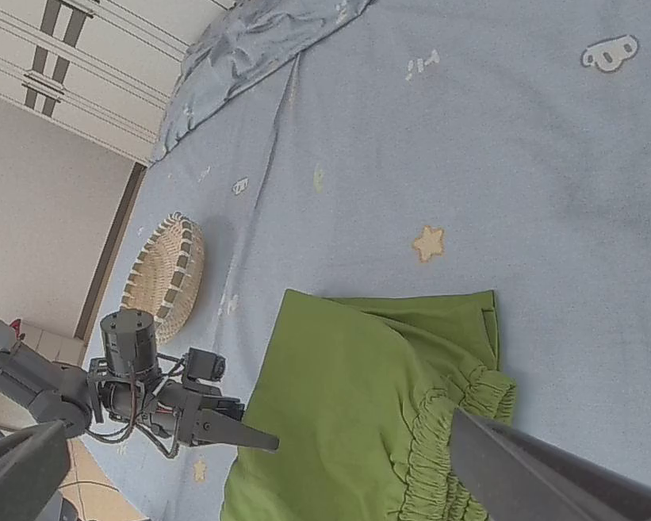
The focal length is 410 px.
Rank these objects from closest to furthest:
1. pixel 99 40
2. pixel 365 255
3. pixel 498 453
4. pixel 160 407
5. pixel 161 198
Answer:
pixel 498 453 → pixel 160 407 → pixel 365 255 → pixel 161 198 → pixel 99 40

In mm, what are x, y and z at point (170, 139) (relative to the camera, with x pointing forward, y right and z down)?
(1233, -499, -395)

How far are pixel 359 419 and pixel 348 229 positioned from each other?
0.223 metres

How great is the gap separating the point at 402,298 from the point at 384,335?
5.7cm

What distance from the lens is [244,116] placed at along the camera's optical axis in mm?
860

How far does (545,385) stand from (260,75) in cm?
83.2

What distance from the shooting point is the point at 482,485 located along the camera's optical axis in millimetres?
85

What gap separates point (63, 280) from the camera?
309.6cm

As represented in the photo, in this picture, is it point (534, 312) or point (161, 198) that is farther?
point (161, 198)

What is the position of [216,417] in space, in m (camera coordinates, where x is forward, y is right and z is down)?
(0.347, -0.093, 0.142)

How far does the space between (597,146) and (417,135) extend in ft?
0.652

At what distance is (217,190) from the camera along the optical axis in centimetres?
81.8

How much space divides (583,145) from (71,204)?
12.450 ft

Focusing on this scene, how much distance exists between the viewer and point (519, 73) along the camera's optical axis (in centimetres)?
36.8

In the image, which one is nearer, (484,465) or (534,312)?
(484,465)

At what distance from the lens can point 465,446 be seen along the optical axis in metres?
0.093

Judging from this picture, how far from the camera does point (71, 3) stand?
1.249 m

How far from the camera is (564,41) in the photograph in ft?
1.111

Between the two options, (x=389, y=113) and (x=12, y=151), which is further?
(x=12, y=151)

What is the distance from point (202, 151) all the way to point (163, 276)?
35.6 cm

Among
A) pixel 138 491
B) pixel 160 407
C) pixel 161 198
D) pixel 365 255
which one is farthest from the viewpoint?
pixel 161 198

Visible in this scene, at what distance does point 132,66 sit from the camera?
1.606m

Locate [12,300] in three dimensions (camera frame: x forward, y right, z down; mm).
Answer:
(2787, -2568, 386)
